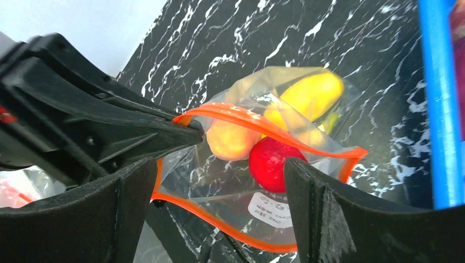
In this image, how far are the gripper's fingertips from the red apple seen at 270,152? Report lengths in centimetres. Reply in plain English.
The gap from the gripper tips to the red apple seen at 270,152 is around 14.5 centimetres.
